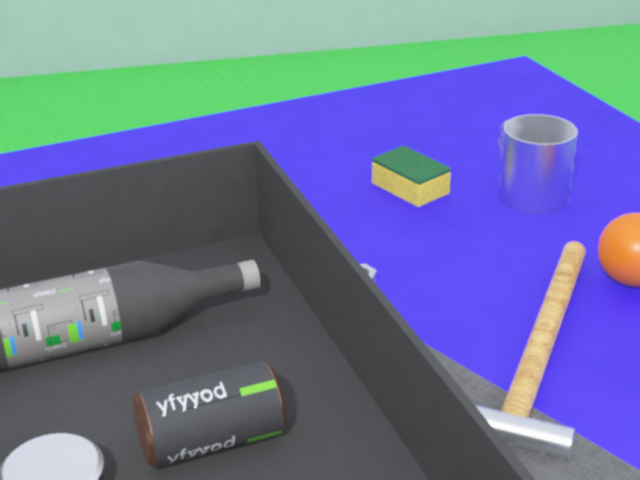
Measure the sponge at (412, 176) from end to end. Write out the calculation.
Real size ~ 10.5 cm
Edges: (373, 158), (448, 193)
Apparent size = sqrt((448 - 373)**2 + (193 - 158)**2) = 83 px
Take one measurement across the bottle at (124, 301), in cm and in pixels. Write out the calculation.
Real size ~ 7.3 cm
Edges: (117, 266), (133, 338)
Apparent size = sqrt((133 - 117)**2 + (338 - 266)**2) = 74 px
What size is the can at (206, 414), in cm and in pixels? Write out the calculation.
Real size ~ 12.8 cm
Edges: (137, 432), (283, 395)
Apparent size = sqrt((283 - 137)**2 + (432 - 395)**2) = 151 px
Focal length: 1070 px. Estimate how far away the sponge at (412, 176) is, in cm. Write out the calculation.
Depth = focal length * real size / apparent size = 1070 * 10.5 / 83 = 135.4 cm
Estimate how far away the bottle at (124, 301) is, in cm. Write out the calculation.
Depth = focal length * real size / apparent size = 1070 * 7.3 / 74 = 105.6 cm
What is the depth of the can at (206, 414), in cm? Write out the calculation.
Depth = focal length * real size / apparent size = 1070 * 12.8 / 151 = 90.7 cm
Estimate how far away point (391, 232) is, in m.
1.267
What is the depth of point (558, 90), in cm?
163.0
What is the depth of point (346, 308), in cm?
101.5
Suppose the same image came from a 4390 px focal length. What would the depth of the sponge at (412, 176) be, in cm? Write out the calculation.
Depth = focal length * real size / apparent size = 4390 * 10.5 / 83 = 555.4 cm
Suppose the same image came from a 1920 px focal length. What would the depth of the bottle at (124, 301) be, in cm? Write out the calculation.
Depth = focal length * real size / apparent size = 1920 * 7.3 / 74 = 189.4 cm
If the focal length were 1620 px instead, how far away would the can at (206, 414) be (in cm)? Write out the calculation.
Depth = focal length * real size / apparent size = 1620 * 12.8 / 151 = 137.3 cm
